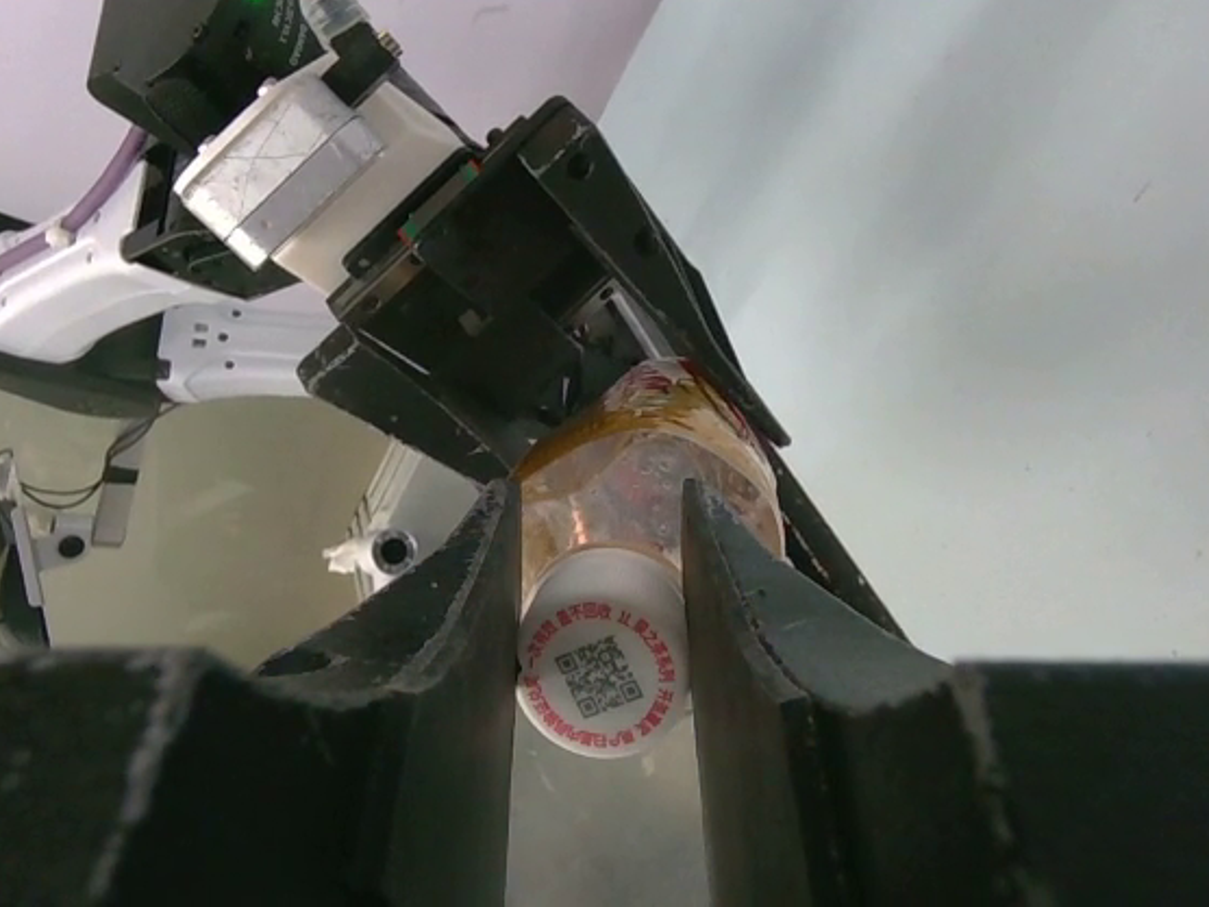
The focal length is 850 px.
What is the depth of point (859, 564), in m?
0.482
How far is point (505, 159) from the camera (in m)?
0.240
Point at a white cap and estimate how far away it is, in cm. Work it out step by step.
Position in the image: (603, 636)
Endpoints: (603, 549), (603, 755)
Size in pixels = 755 - 549 = 206 px
Real size ≈ 3.3 cm
Distance = focal length * real size / size in pixels = 850 * 3.3 / 206 = 13.6 cm
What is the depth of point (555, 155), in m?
0.233
